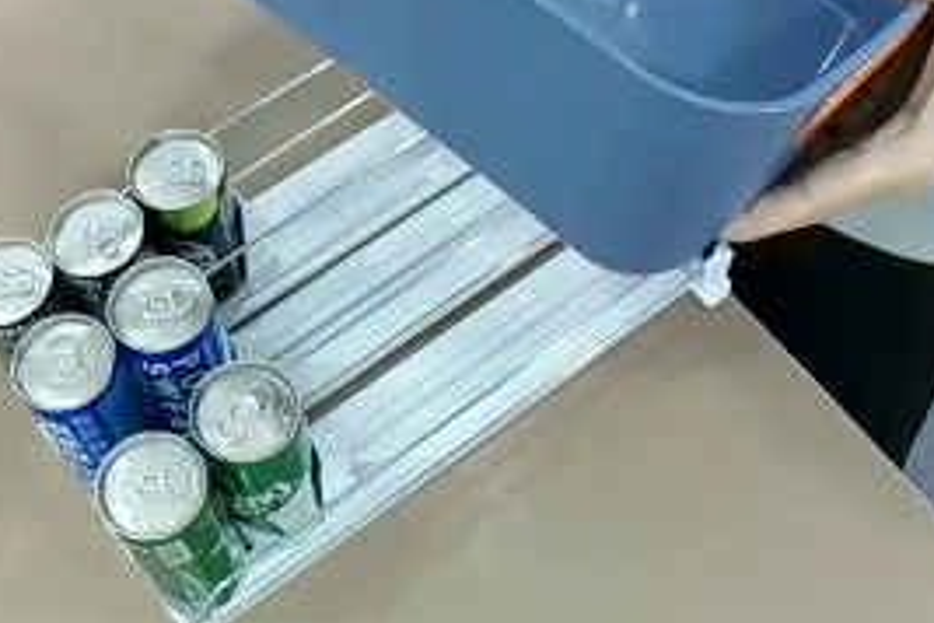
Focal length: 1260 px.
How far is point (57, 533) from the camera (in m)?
0.705
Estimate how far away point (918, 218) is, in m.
0.738
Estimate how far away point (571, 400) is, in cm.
71.5
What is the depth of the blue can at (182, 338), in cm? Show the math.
Actual size ≈ 4.7 cm
Edges: (131, 363), (220, 321)
Size in the image = √((220 - 131)² + (363 - 321)²) = 98 px
Distance = focal length × actual size / size in the image = 1260 × 4.7 / 98 = 60.4 cm
